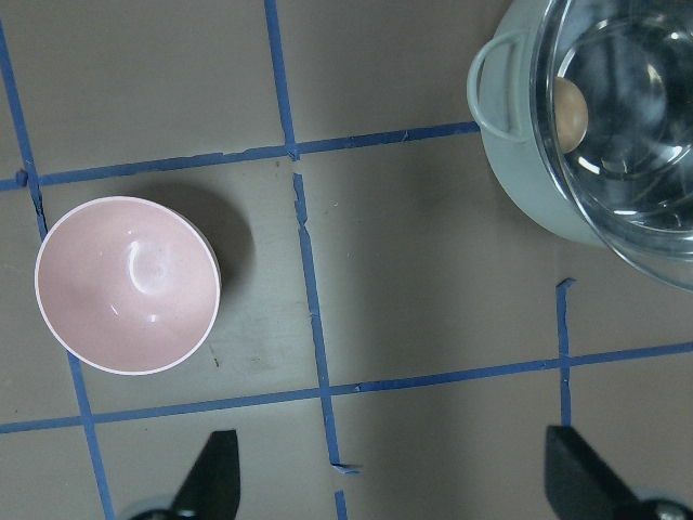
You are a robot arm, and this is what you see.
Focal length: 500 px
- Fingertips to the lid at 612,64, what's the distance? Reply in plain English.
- The gap is 39 cm.
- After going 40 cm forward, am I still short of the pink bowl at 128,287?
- no
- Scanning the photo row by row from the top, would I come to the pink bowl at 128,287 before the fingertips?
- Yes.
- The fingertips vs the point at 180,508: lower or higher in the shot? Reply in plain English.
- In the shot, the fingertips appear higher than the point at 180,508.
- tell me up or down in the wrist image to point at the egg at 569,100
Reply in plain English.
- Nudge it up.
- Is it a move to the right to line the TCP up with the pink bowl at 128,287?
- no
